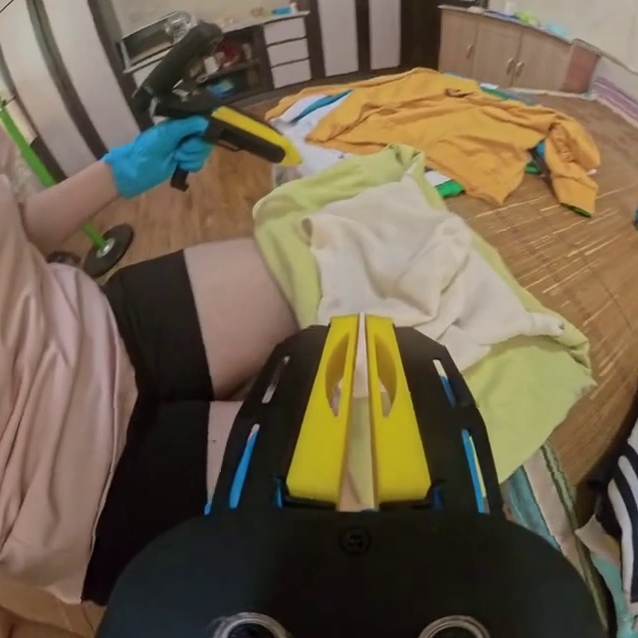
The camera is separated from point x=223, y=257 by 0.38m.
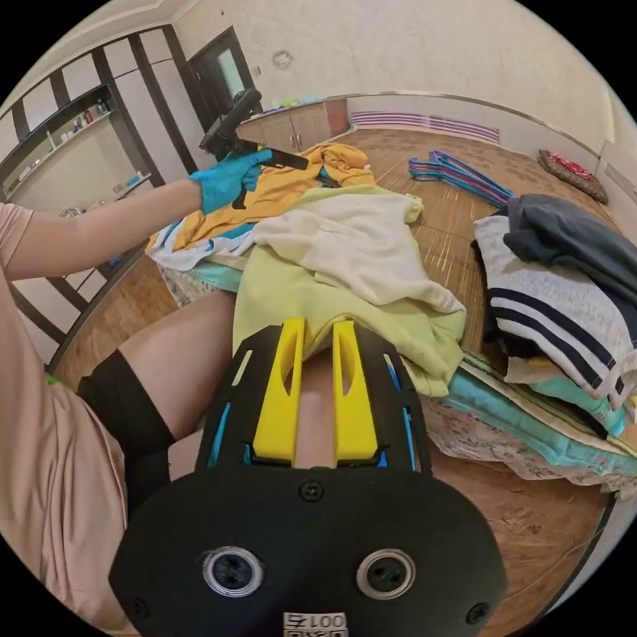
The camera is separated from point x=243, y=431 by 0.06m.
